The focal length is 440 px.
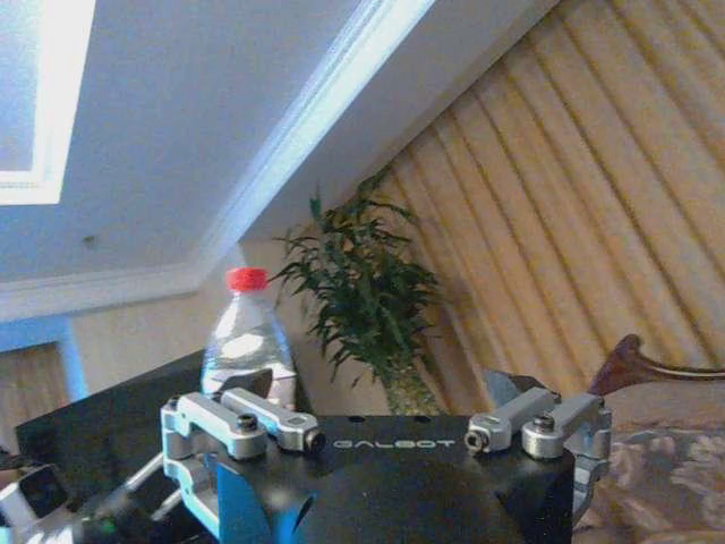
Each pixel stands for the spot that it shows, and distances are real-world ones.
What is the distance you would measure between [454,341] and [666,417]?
1428 mm

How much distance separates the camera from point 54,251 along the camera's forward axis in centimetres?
262.1

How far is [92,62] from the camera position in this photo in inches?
62.11

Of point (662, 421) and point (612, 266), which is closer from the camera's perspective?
point (662, 421)

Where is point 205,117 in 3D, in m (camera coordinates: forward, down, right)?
(2.078, -0.746, -0.716)

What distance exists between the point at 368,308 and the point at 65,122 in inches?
59.43

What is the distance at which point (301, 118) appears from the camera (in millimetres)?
2287

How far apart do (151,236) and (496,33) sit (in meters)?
2.353

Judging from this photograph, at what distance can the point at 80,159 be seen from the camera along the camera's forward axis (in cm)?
201.4

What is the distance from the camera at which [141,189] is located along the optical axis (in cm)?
239.9

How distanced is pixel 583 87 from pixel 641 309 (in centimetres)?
103.5

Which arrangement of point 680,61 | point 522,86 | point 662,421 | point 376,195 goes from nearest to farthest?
1. point 662,421
2. point 680,61
3. point 522,86
4. point 376,195

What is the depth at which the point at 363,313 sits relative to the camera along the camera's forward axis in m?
2.205

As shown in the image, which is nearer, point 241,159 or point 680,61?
point 680,61

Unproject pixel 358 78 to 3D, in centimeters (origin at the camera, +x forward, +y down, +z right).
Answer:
(196.3, -87.6, 0.5)

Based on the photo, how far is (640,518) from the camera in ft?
4.137

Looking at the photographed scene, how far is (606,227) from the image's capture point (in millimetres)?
2006

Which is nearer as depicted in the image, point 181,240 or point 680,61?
point 680,61

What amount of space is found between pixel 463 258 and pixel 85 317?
2598 millimetres

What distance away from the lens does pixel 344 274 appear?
222.6cm

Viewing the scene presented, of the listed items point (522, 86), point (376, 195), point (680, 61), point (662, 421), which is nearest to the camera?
point (662, 421)

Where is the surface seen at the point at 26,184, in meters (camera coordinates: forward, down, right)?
(2.142, -0.447, -1.615)

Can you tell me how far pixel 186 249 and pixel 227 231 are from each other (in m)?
0.490
